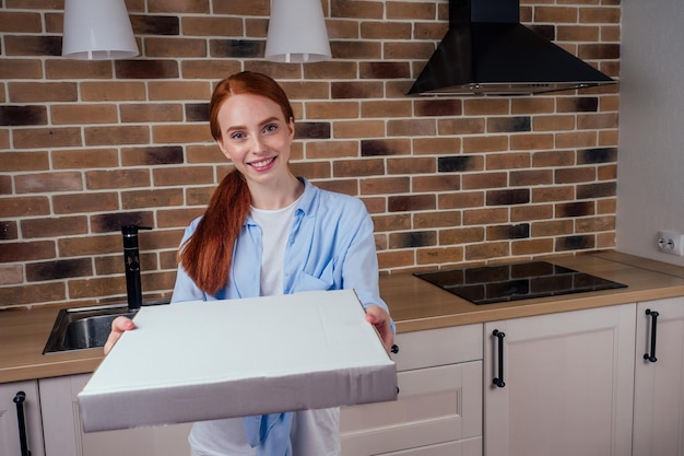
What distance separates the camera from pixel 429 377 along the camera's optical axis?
1867 mm

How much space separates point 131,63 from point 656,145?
2005 millimetres

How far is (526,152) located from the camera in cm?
255

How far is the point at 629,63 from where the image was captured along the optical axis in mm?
2559

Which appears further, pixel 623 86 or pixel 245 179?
pixel 623 86

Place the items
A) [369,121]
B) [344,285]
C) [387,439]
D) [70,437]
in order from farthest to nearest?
[369,121], [387,439], [70,437], [344,285]

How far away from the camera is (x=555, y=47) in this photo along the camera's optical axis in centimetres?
214

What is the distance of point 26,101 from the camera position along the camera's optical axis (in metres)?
1.98

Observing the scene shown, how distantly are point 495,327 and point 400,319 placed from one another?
32cm

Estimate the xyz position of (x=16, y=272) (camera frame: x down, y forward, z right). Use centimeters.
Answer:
(15, 204, -107)

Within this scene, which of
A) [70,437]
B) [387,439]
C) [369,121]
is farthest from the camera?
[369,121]

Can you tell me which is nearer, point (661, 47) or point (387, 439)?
point (387, 439)

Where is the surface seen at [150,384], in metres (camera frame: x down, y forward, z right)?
(0.20, 0.79, -0.24)

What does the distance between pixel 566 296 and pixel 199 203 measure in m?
1.29

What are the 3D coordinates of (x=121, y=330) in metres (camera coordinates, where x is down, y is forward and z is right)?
(0.18, 1.08, -0.39)

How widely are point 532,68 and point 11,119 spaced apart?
170 centimetres

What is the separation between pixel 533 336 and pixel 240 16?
4.79 feet

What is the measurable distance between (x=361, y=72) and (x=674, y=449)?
5.81 feet

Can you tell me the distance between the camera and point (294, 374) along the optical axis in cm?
80

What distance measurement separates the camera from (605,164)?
267 cm

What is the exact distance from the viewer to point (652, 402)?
2.15 meters

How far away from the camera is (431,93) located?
2355mm

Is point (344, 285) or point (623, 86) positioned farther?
point (623, 86)
